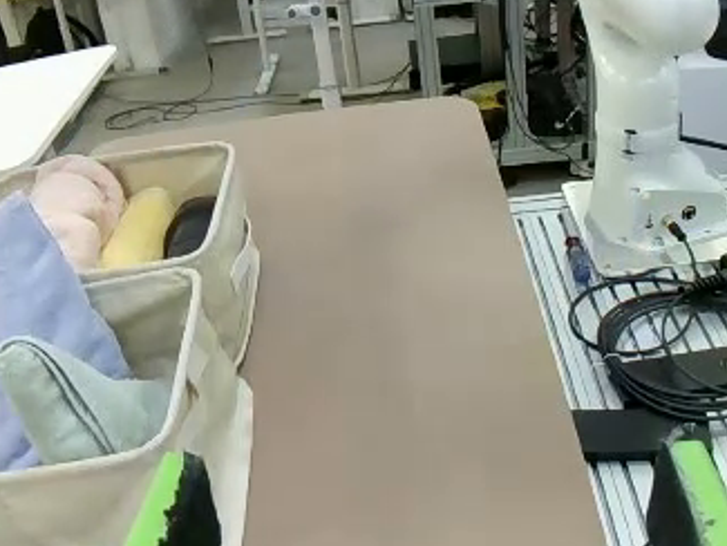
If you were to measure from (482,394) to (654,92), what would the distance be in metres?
0.491

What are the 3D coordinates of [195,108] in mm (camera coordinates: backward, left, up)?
(-4132, 886, 856)

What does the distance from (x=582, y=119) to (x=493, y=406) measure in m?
2.266

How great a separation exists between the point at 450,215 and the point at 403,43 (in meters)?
3.800

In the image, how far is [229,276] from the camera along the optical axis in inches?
28.76

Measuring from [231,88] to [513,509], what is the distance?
3998 mm

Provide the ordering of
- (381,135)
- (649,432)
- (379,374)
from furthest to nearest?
(381,135), (649,432), (379,374)

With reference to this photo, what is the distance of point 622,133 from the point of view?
978 mm

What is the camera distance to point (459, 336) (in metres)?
0.745

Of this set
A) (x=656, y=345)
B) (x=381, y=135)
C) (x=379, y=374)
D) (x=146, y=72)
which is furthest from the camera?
(x=146, y=72)

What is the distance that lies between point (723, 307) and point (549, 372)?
1.218 ft

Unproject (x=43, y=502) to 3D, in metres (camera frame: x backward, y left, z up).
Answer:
(-0.493, 0.212, -0.151)

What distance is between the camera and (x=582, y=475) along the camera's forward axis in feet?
1.949

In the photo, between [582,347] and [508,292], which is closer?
[508,292]

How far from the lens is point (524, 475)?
1.982ft

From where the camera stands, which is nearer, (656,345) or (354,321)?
(354,321)

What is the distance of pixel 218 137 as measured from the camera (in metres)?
1.177

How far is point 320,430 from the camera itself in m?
0.671

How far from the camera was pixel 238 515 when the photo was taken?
0.595m

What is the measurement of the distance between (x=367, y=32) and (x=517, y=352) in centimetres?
427.7

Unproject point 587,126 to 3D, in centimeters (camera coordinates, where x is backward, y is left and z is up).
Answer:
(-274.0, -78.4, 51.4)

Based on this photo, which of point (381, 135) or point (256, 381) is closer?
point (256, 381)

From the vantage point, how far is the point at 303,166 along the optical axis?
106.3 centimetres
